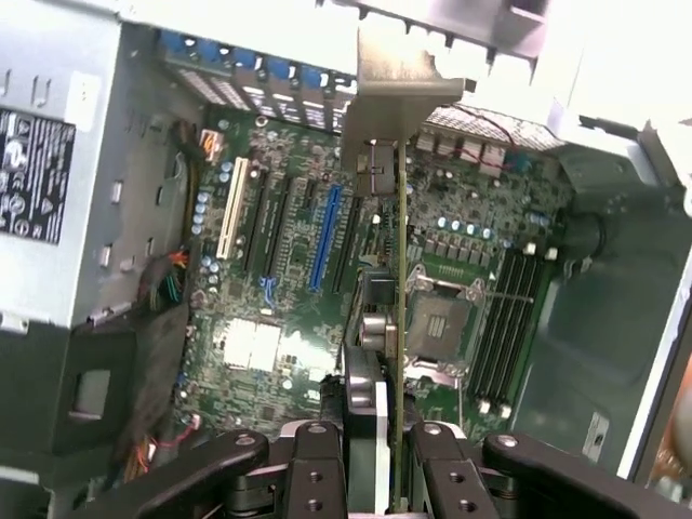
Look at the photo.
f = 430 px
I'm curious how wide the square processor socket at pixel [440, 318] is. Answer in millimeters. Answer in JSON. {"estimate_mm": 48}
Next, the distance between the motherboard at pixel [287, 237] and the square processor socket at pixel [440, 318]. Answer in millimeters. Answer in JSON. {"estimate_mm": 154}
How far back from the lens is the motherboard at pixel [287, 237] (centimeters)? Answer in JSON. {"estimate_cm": 37.0}
